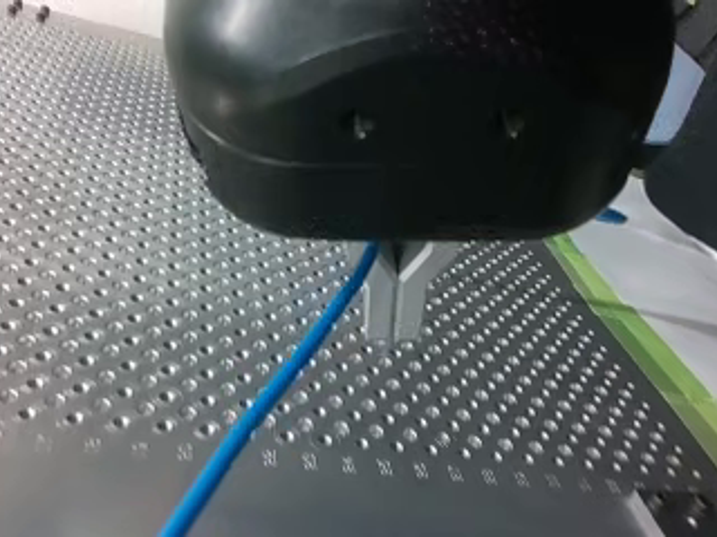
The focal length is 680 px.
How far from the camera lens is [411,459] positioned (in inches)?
13.87

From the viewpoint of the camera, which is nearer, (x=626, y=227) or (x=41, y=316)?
(x=41, y=316)

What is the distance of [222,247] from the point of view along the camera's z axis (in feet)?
1.552

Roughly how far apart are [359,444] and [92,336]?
0.152m

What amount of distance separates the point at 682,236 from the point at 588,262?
1.064 ft

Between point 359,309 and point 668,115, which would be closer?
point 359,309

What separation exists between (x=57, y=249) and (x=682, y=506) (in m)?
0.393

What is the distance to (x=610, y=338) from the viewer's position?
53.9cm

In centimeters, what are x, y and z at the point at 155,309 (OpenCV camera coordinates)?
(-11.8, 2.4, 39.4)

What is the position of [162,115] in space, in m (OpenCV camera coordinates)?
(-0.184, -0.144, 0.641)

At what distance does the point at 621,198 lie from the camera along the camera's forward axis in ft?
3.071

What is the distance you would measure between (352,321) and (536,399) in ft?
0.421

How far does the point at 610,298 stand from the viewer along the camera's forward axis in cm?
60.3

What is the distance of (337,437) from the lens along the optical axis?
1.145 feet

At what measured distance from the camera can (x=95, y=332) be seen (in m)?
0.360

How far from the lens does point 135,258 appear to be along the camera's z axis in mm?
429

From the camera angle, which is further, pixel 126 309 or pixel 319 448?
pixel 126 309
